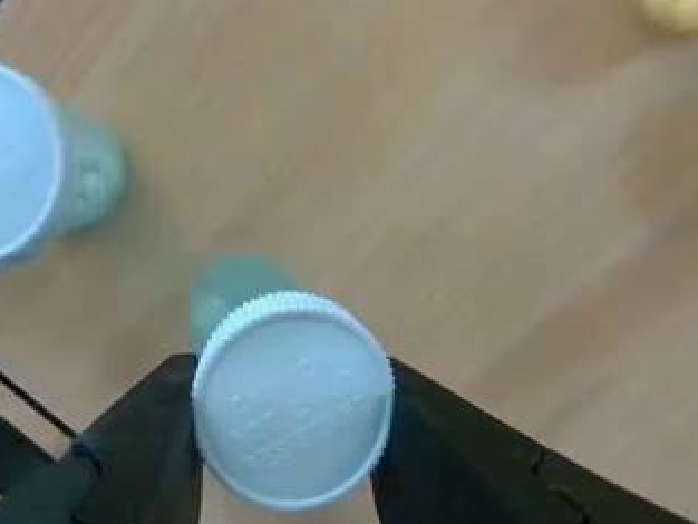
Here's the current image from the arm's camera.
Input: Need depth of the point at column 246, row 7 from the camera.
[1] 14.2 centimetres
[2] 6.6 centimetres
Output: 1
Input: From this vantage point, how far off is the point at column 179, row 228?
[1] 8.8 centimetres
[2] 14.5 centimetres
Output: 2
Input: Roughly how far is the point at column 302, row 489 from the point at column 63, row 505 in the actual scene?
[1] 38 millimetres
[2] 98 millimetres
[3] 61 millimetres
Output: 1
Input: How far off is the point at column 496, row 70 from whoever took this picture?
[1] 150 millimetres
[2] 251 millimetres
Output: 1
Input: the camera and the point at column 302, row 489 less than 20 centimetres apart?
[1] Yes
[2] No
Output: 1
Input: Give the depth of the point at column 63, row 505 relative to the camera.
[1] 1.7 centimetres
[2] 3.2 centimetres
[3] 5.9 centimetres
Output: 3
